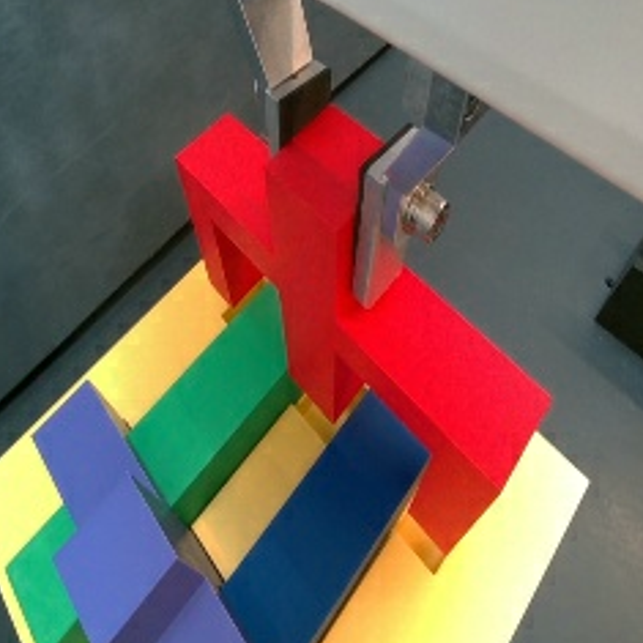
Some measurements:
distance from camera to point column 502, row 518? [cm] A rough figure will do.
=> 21 centimeters
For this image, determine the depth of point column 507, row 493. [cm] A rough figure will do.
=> 21 centimeters
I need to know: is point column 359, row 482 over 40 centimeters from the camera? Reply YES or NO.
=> NO
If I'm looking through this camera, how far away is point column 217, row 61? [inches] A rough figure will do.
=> 14 inches
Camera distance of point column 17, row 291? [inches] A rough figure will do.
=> 12 inches
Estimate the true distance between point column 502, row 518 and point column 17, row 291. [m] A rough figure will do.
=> 0.33 meters
